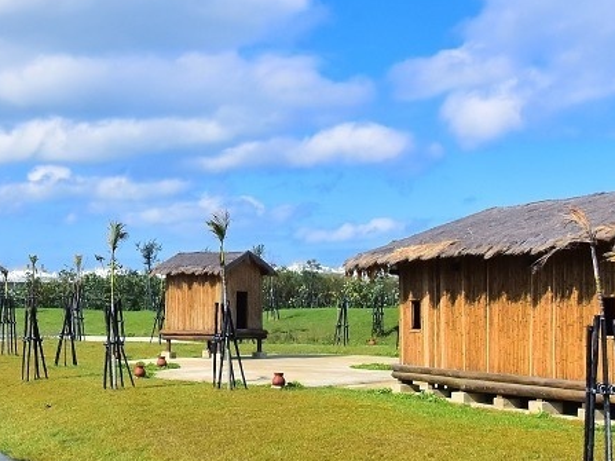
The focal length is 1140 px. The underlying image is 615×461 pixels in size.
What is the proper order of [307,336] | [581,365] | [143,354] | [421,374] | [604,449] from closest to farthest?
1. [604,449]
2. [581,365]
3. [421,374]
4. [143,354]
5. [307,336]

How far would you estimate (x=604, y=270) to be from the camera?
2266 centimetres

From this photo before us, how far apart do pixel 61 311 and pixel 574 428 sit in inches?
2289

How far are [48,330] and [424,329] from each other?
34.7 meters

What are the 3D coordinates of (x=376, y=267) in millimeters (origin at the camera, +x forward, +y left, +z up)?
(29323, -1701, -931)

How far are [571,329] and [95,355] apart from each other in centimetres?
2502

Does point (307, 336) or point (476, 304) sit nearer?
point (476, 304)

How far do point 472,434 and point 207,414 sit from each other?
663 cm

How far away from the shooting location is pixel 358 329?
6136 cm

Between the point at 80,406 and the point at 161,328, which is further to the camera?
the point at 161,328

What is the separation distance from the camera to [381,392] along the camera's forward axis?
92.9ft

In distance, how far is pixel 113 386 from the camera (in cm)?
3168

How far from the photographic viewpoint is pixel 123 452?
79.3ft

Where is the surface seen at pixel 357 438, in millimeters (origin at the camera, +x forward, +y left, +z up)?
(21845, -892, -3878)

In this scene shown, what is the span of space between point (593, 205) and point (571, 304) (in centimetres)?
294

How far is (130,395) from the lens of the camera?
2953 cm

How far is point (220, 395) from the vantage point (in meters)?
28.5

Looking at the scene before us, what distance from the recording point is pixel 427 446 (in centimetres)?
2076

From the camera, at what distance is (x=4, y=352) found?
1773 inches

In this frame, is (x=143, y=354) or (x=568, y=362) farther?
(x=143, y=354)

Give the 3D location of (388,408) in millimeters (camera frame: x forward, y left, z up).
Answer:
(25381, -1721, -3842)

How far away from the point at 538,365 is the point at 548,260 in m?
2.17

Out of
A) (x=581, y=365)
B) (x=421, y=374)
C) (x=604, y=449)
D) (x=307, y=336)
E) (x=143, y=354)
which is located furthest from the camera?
(x=307, y=336)
